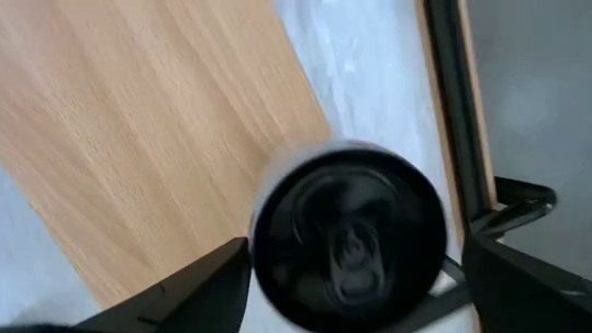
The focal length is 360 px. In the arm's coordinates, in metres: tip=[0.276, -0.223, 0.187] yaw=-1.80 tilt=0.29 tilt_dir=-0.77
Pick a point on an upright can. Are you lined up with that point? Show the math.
Upright can: at (349, 237)
Spot straight below the gripper: (355, 258)
Offset right in the image ≈ -0.004 m
Offset up in the image ≈ 0.010 m
Image right, in the arm's axes = (cos(yaw), sin(yaw)) = (cos(-1.80), sin(-1.80)) = (-0.227, -0.974)
Image up, in the arm's axes = (-sin(yaw), cos(yaw)) = (0.974, -0.227)
Move = offset right * image right + offset up * image up = -0.004 * (-0.227, -0.974) + 0.010 * (0.974, -0.227) = (0.011, 0.002) m
Target = tip + move = (0.276, -0.223) + (0.011, 0.002) = (0.287, -0.221) m
Distance to move = sqrt(0.011^2 + 0.002^2) = 0.011 m
Lined up (within 0.02 m)? 0.011 < 0.02, so yes
